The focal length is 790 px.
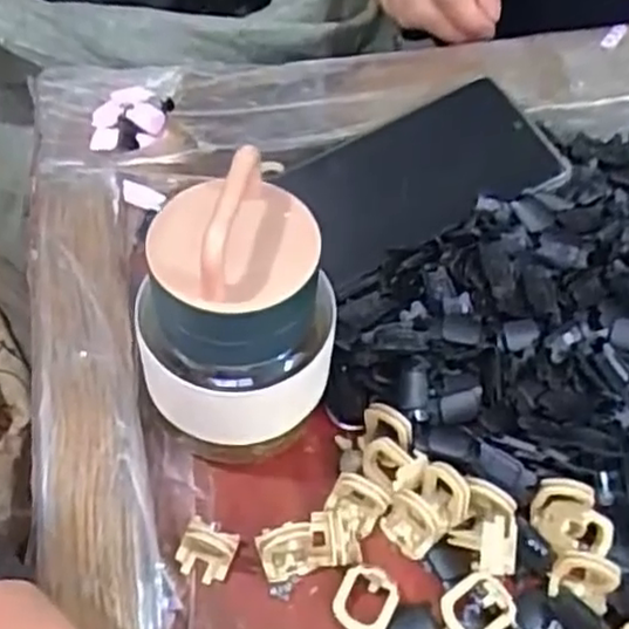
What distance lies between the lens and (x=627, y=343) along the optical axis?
35.3cm

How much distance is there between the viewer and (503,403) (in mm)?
339

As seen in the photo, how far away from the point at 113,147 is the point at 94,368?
14.7 cm

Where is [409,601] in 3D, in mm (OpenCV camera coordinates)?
(36, 111, 312)

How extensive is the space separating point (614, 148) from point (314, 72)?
0.547 feet

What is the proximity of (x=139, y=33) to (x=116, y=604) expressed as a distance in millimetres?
368

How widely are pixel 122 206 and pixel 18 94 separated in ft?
0.894

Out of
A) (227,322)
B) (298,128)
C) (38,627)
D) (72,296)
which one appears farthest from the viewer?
(298,128)

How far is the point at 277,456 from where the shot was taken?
0.343m

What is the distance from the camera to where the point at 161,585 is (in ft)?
0.994

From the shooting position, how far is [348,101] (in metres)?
0.436

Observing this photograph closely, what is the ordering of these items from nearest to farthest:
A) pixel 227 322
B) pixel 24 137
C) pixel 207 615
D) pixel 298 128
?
pixel 227 322
pixel 207 615
pixel 298 128
pixel 24 137

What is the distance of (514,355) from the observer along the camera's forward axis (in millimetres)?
348

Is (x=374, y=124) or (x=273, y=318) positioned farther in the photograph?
(x=374, y=124)

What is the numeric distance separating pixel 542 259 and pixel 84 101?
0.874 feet

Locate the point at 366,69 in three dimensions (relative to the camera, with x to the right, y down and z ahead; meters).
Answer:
(0.029, -0.138, 0.448)

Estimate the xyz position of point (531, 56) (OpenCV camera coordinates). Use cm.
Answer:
(12.1, -14.5, 45.6)

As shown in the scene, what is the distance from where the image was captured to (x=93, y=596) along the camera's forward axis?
0.289m

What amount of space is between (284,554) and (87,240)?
183mm

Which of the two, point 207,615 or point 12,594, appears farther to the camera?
point 207,615

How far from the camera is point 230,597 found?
31.0 centimetres

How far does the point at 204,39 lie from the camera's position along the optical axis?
0.507 meters

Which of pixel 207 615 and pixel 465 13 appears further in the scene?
pixel 465 13
